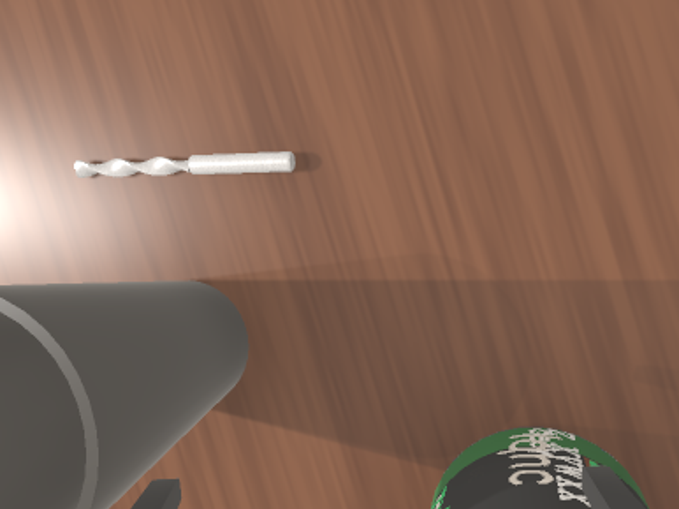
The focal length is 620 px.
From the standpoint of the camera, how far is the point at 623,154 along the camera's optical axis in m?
0.19

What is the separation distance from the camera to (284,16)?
0.22 m

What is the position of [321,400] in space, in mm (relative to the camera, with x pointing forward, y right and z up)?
(228, -7, -54)

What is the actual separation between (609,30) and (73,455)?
21.4 cm

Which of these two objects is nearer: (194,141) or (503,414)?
(503,414)

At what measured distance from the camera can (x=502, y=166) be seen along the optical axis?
204 millimetres

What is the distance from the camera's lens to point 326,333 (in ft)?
0.74

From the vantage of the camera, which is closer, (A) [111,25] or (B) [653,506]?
(B) [653,506]

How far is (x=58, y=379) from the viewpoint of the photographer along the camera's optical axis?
208 mm

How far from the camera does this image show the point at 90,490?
0.14 m

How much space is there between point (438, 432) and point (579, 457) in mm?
51

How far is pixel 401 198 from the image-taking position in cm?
21.4

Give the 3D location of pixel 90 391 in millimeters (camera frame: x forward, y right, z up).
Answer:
(135, -53, -29)

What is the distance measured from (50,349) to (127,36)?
14.5 cm

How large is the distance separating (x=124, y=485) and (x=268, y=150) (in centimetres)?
12.2

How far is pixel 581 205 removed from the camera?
198 millimetres
